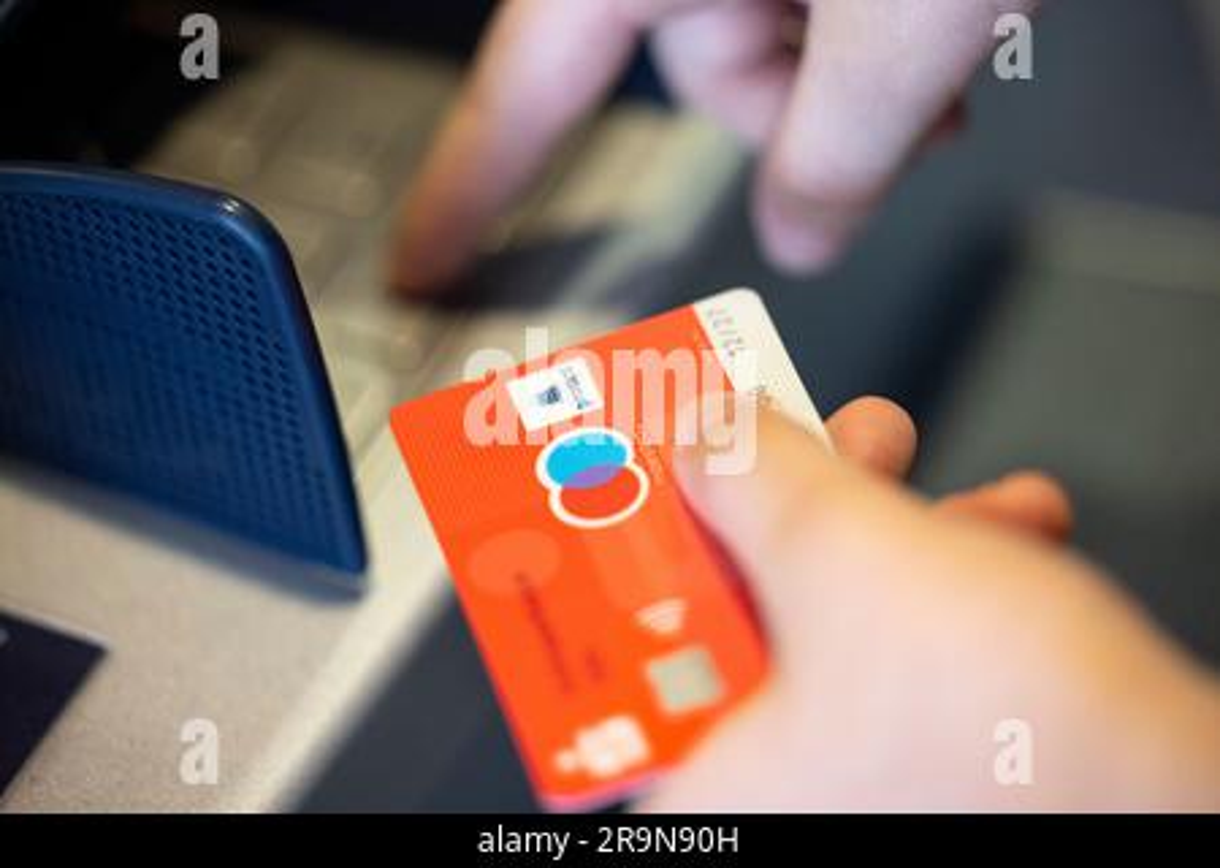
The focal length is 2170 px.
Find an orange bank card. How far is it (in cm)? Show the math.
Position in the image: (597, 541)
Endpoints: (586, 806), (608, 334)
Span in the image = sqrt((608 - 586)**2 + (806 - 334)**2) = 473 px
Real span ~ 7.0 cm
Distance from the camera = focal length * real span / span in the image = 2170 * 7.0 / 473 = 32.1 cm
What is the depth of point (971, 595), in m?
0.280
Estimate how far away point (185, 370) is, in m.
0.341
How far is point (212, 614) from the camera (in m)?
0.369
